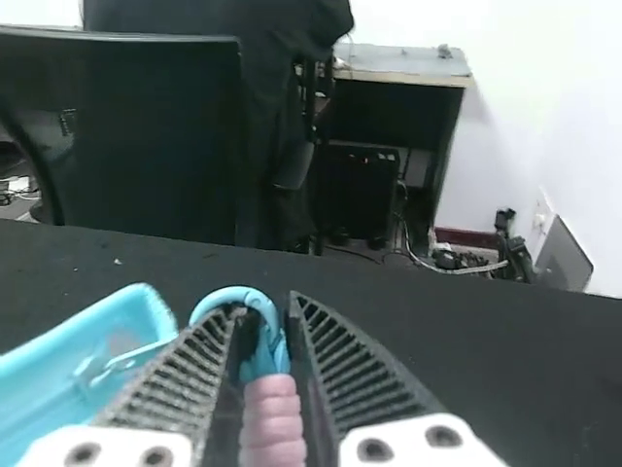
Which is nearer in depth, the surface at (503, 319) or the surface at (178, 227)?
surface at (503, 319)
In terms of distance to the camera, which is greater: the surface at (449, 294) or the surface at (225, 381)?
surface at (449, 294)
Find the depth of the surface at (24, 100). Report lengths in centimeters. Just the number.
64.4
